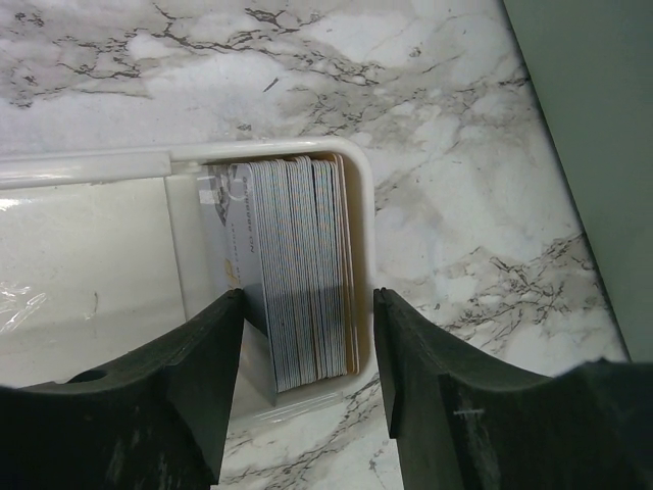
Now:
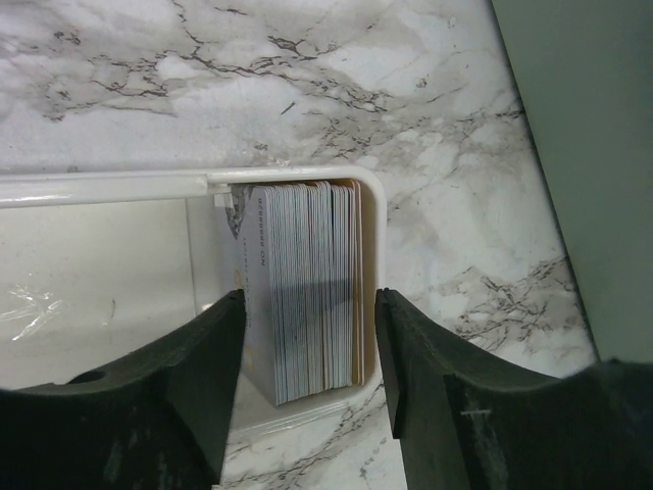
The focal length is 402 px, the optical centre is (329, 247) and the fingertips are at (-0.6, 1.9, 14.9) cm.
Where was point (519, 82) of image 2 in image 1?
[523, 46]
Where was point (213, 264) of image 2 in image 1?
[200, 252]
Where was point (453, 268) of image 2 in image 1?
[459, 249]
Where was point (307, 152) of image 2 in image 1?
[294, 131]
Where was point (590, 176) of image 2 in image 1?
[603, 143]
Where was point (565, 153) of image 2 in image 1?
[575, 120]
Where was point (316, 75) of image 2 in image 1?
[300, 48]
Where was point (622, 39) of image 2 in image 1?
out of view
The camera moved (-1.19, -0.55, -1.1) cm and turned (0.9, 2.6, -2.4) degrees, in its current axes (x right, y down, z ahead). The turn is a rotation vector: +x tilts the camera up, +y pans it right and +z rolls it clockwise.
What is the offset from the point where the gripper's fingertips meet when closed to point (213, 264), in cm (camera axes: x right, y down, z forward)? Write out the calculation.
In image 1: (200, 252)
Lens distortion: small
Without the rotation = (200, 252) rotated by (-0.9, -2.6, 2.4) degrees = (179, 253)
Parallax in x = 179 − 213 = -34 px
Pixels from centre = 179 − 329 = -150 px
Depth = (focal length × move right − pixels from centre × move ahead) ÷ parallax = (402 × (-1.19) − (-150) × (-1.1)) ÷ (-34) = (-478.38 − 165) ÷ (-34) = -643.38 ÷ (-34) = 18.9 cm
Right of the camera = (x − centre x) × depth ÷ focal length = (213 − 329) × 18.9 ÷ 402 = -5.5 cm
Down from the camera = (y − centre y) × depth ÷ focal length = (264 − 247) × 18.9 ÷ 402 = 0.8 cm
Offset = (right, down, depth) − fingertips = (-5.5, 0.8, 18.9) − (-0.6, 1.9, 14.9) = (-4.9, -1.1, 4.0) cm
Between the fingers? no
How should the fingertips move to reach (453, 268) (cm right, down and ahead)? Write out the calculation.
In image 1: (459, 249)
Lens distortion: small
Without the rotation = (459, 249) rotated by (-0.9, -2.6, 2.4) degrees = (439, 260)
Parallax in x = 439 − 453 = -14 px
Pixels from centre = 439 − 329 = 110 px
Depth = (focal length × move right − pixels from centre × move ahead) ÷ parallax = (402 × (-1.19) − 110 × (-1.1)) ÷ (-14) = (-478.38 − (-121)) ÷ (-14) = -357.38 ÷ (-14) = 25.5 cm
Right of the camera = (x − centre x) × depth ÷ focal length = (453 − 329) × 25.5 ÷ 402 = 7.9 cm
Down from the camera = (y − centre y) × depth ÷ focal length = (268 − 247) × 25.5 ÷ 402 = 1.3 cm
Offset = (right, down, depth) − fingertips = (7.9, 1.3, 25.5) − (-0.6, 1.9, 14.9) = (8.5, -0.6, 10.6) cm
Between the fingers? no
